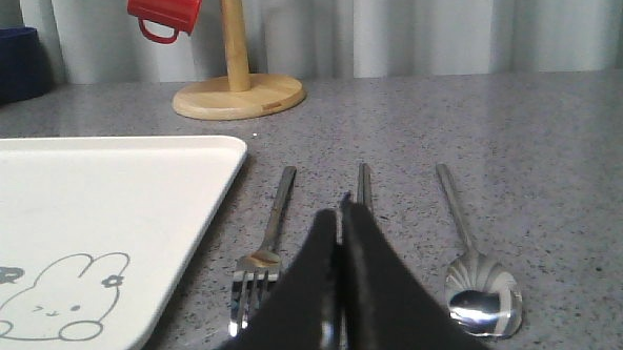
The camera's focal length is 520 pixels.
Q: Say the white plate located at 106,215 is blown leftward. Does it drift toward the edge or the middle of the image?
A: the edge
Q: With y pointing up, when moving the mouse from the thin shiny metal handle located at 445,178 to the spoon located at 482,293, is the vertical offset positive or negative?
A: negative
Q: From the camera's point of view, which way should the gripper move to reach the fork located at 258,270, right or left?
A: left
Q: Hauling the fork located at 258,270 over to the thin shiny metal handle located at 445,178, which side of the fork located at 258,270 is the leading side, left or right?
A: right
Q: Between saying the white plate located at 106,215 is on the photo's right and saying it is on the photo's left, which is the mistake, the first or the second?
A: the first
